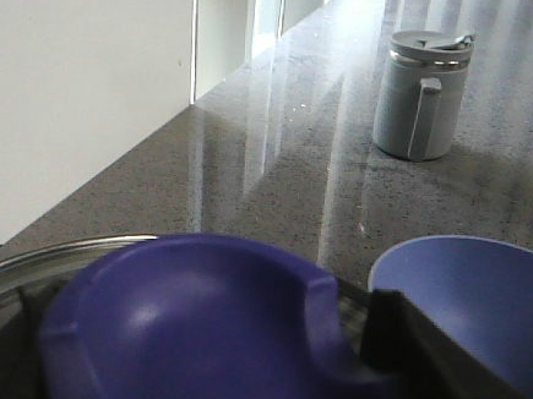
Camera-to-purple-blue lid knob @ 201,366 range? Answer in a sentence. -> The distance from the camera to the purple-blue lid knob @ 201,366 is 9.3 centimeters.
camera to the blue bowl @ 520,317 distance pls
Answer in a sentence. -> The camera sees the blue bowl @ 520,317 at a depth of 38.7 centimeters.
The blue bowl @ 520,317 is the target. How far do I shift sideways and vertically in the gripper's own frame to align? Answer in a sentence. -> The sideways and vertical offset from the gripper's axis to the blue bowl @ 520,317 is 19.0 centimeters to the right and 16.0 centimeters down.
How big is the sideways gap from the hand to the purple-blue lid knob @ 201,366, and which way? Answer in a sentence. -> Laterally, the purple-blue lid knob @ 201,366 lies away from the gripper tips by 0.4 centimeters to the left.
